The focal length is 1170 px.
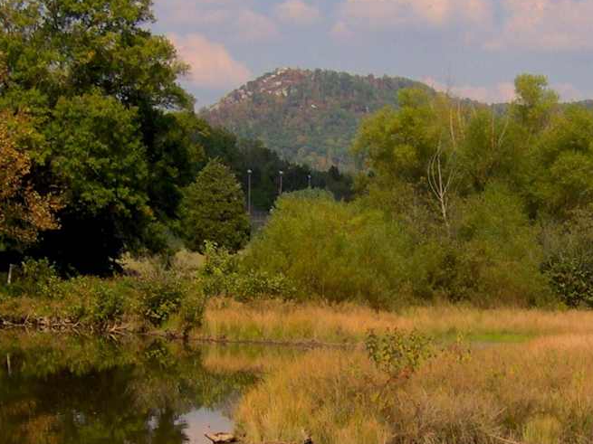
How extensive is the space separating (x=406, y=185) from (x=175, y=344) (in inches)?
975

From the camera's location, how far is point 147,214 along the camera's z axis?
4832 centimetres

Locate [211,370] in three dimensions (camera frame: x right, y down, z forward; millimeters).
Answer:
(-2202, 3845, 30309)

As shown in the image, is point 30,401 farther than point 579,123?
No

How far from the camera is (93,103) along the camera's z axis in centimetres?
4518

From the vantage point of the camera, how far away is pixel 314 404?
18.8 m

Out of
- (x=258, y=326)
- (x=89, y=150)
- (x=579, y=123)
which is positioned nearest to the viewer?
(x=258, y=326)

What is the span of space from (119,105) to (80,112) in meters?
1.49

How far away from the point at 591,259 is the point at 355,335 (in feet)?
42.3

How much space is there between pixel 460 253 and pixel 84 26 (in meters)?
17.1

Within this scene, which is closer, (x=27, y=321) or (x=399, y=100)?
(x=27, y=321)

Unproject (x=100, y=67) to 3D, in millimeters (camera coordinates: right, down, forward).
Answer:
(-7716, -6070, 47106)

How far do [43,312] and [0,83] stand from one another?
8.93m

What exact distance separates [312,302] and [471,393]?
21.1 metres

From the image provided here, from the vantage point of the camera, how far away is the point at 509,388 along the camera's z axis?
61.6 feet

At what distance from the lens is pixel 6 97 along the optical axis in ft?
148

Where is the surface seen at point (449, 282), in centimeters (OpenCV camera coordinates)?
(567, 224, 4315)

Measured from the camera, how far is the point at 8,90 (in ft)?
151

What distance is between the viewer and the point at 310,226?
135ft

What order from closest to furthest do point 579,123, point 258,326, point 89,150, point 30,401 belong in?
point 30,401 < point 258,326 < point 89,150 < point 579,123

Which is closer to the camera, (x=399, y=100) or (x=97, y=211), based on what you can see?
(x=97, y=211)

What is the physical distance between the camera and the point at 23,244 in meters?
45.7

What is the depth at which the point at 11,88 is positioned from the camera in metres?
45.8
